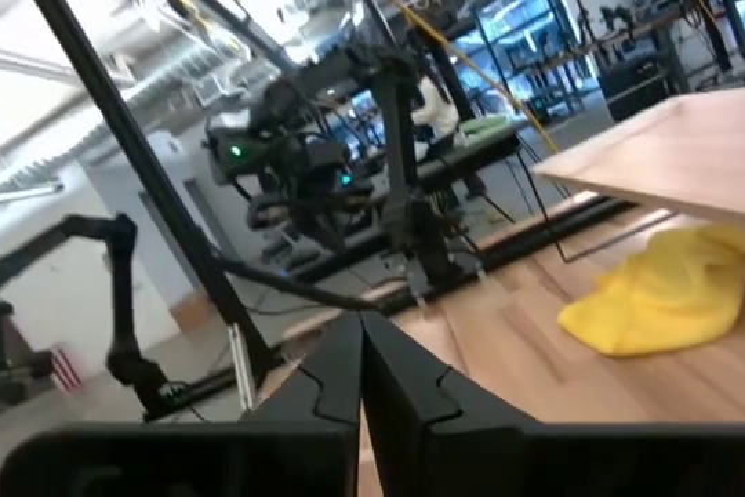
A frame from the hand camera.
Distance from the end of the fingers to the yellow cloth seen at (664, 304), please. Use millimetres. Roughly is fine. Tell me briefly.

About 445 mm.

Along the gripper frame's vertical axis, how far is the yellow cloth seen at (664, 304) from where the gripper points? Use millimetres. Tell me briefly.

Move 140 mm down.

